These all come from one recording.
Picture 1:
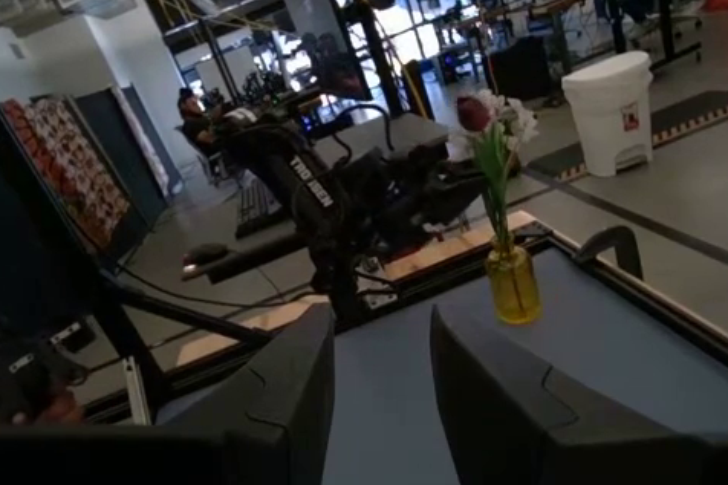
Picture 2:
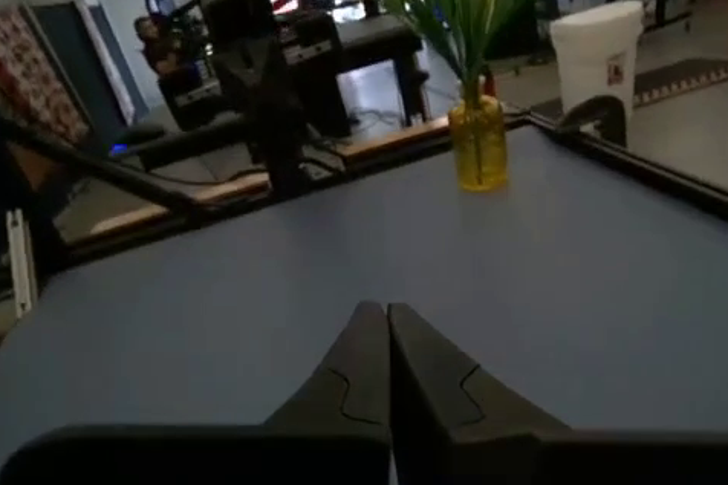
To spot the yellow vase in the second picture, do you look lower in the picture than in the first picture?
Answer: no
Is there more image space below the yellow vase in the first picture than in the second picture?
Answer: no
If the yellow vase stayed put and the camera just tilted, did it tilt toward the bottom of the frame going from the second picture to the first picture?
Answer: no
